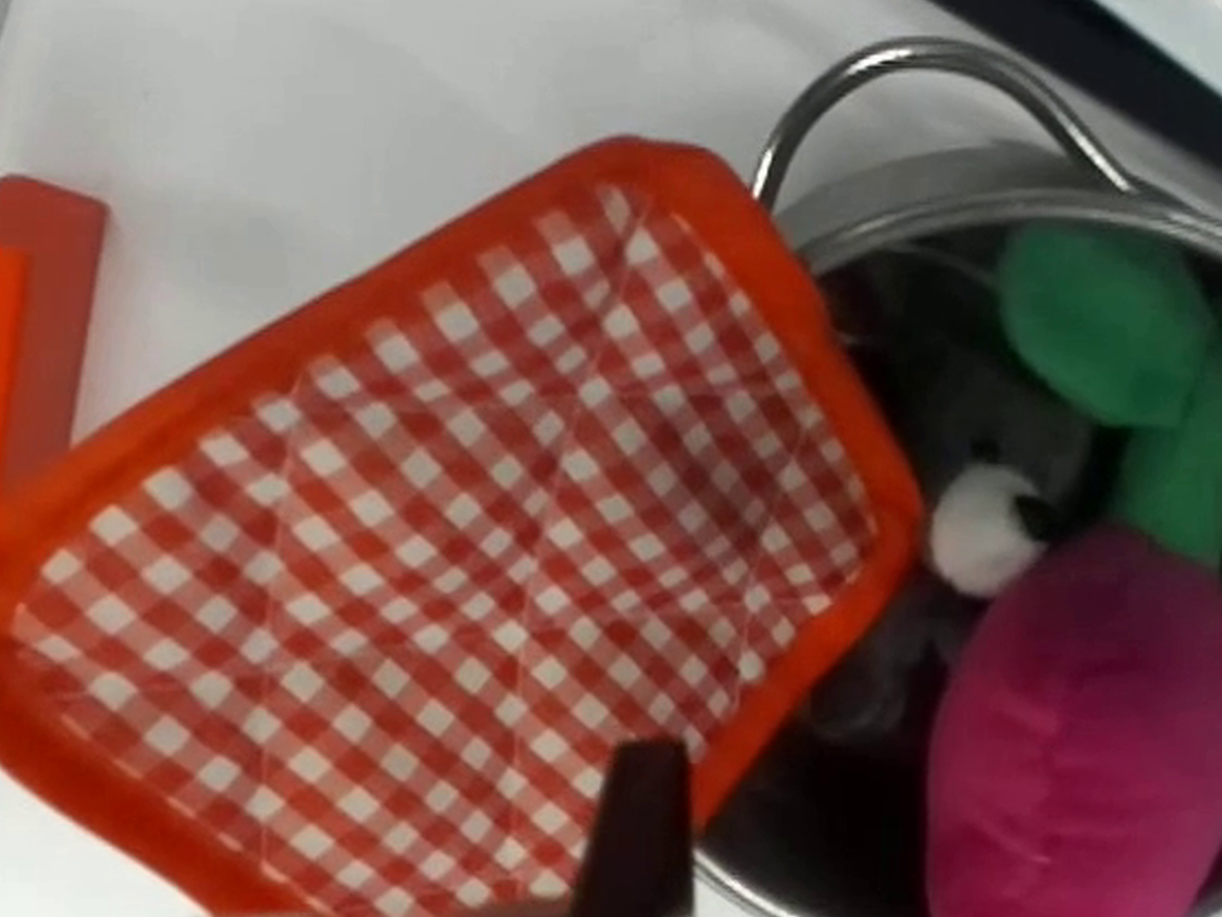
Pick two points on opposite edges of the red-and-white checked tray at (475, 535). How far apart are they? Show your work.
True size ≈ 10.7 cm
Edges: (67, 811), (849, 366)
Size in pixels = √((849 - 67)² + (811 - 366)²) = 900 px
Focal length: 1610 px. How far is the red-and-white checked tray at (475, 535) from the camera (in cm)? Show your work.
Distance from the camera = focal length × true size / size in pixels = 1610 × 10.7 / 900 = 19.1 cm
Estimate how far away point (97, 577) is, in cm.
17.5
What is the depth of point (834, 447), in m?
0.218
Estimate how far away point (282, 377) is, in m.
0.172
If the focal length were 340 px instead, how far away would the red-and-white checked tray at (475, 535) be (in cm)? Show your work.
Distance from the camera = focal length × true size / size in pixels = 340 × 10.7 / 900 = 4.0 cm
